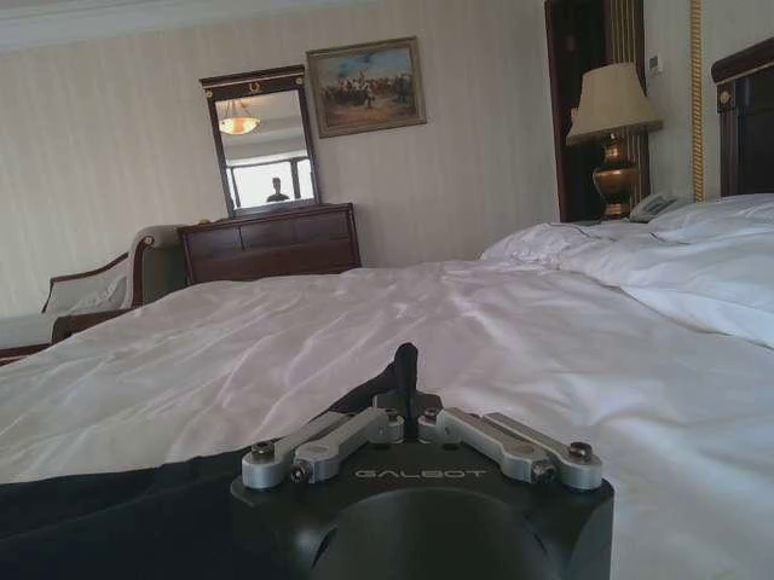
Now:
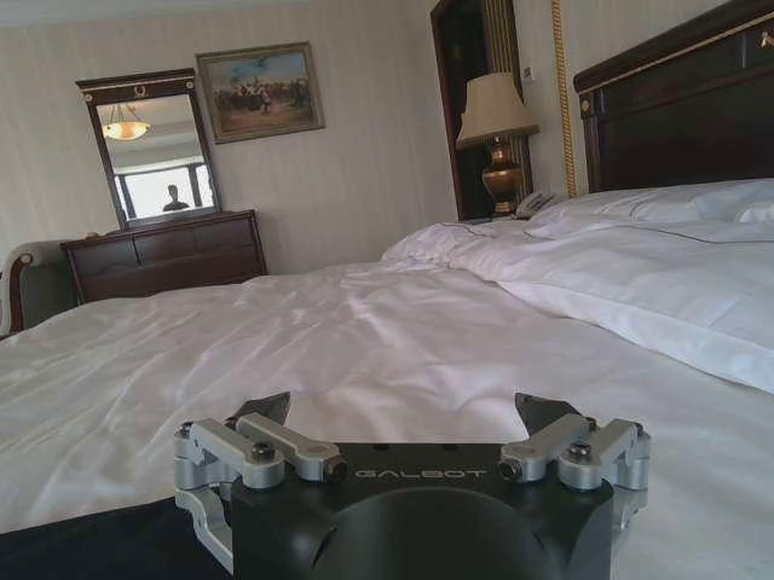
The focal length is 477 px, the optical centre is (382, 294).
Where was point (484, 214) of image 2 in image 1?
[591, 216]
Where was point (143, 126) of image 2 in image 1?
[253, 121]
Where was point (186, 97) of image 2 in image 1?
[295, 93]
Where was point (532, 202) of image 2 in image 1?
[650, 204]
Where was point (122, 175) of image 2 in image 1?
[233, 167]
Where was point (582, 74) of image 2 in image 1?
[724, 61]
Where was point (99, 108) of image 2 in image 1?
[217, 103]
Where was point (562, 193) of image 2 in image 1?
[687, 196]
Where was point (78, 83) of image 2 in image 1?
[201, 81]
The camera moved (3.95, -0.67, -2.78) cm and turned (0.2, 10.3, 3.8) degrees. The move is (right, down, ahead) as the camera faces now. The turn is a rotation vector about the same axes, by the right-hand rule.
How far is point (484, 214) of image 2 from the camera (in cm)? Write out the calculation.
In image 1: (591, 216)
Lens distortion: small
Without the rotation = (591, 216) rotated by (-0.2, -10.3, -3.8) degrees = (490, 212)
Disparity in x = 490 - 484 = 6 px, too small to triangulate
Depth ≈ 372.7 cm
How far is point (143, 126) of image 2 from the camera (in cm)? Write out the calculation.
In image 1: (253, 121)
Lens distortion: small
Without the rotation = (253, 121) rotated by (-0.2, -10.3, -3.8) degrees = (143, 123)
Disparity in y = 123 - 126 = -3 px, too small to triangulate
Depth ≈ 324.3 cm
